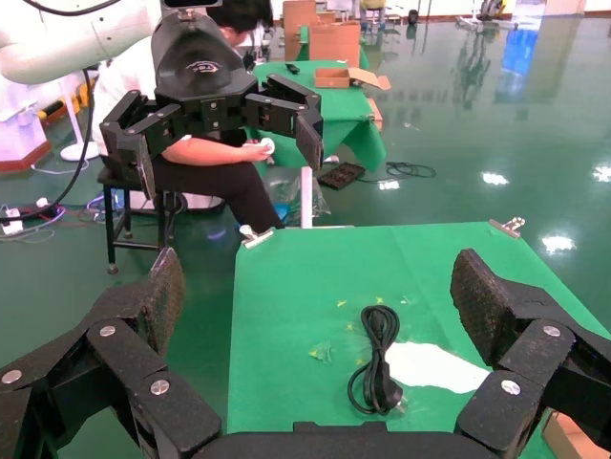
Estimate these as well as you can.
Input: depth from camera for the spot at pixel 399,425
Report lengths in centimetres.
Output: Maybe 54.0 cm.
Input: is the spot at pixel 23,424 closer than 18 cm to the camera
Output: Yes.
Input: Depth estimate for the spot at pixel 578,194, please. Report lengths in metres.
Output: Its depth is about 2.315 m.
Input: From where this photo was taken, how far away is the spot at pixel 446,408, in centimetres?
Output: It's about 55.4 cm away.
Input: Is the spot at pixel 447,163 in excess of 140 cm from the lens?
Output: Yes.
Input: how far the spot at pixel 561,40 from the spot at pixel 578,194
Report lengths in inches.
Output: Looks like 154.2 in.
